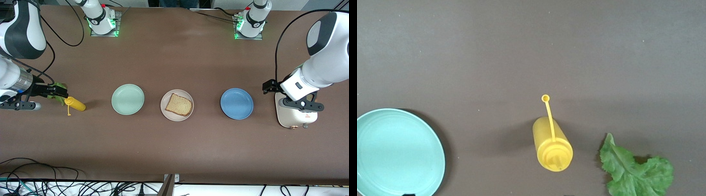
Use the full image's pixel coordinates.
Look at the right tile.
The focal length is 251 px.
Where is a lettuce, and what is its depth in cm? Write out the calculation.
Pixel: (636, 177)
Endpoints: (601, 162), (666, 192)
Apparent span = sqrt((666 - 601)^2 + (192 - 162)^2) = 72 px
Physical span ≈ 13.9 cm
Depth = focal length * physical span / apparent span = 251 * 13.9 / 72 = 48.5 cm
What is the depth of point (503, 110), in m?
0.465
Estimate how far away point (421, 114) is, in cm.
47.4
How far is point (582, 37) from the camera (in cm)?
43.6
